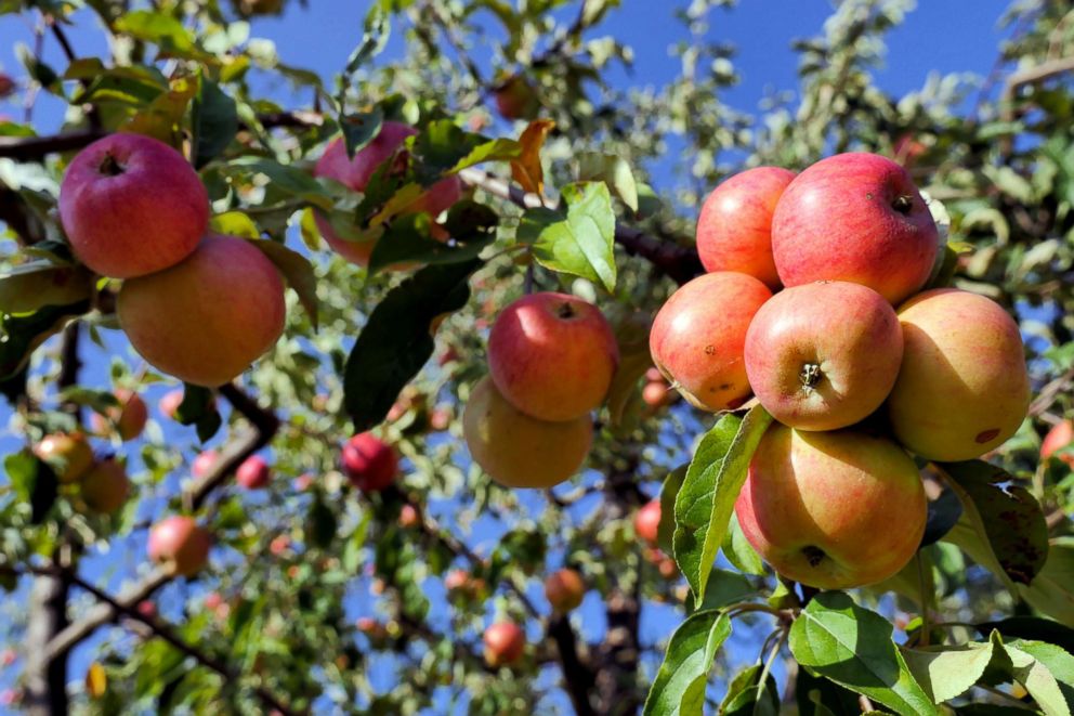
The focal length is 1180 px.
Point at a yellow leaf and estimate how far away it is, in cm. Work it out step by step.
Location: (532, 157)
Edge pixels: (526, 190), (538, 119)
Size in the image = sqrt((538 - 526)^2 + (190 - 119)^2) = 72 px
Real size ≈ 3.7 cm
Depth = focal length * real size / size in the image = 1180 * 3.7 / 72 = 60.6 cm
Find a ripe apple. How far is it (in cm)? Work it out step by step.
Location: (833, 507)
Edge pixels: (744, 487), (924, 526)
Size in the image = sqrt((924 - 744)^2 + (526 - 487)^2) = 184 px
Real size ≈ 6.9 cm
Depth = focal length * real size / size in the image = 1180 * 6.9 / 184 = 44.2 cm
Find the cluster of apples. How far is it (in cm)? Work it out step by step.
Location: (838, 361)
Edge pixels: (796, 176), (887, 575)
Size in the image = sqrt((887 - 796)^2 + (575 - 176)^2) = 409 px
Real size ≈ 15.6 cm
Depth = focal length * real size / size in the image = 1180 * 15.6 / 409 = 45.0 cm
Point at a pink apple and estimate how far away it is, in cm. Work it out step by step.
Location: (854, 226)
Edge pixels: (774, 213), (939, 242)
Size in the image = sqrt((939 - 774)^2 + (242 - 213)^2) = 168 px
Real size ≈ 6.6 cm
Depth = focal length * real size / size in the image = 1180 * 6.6 / 168 = 46.4 cm
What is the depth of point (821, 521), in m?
0.440
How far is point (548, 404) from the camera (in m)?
0.589
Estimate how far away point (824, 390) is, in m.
0.429
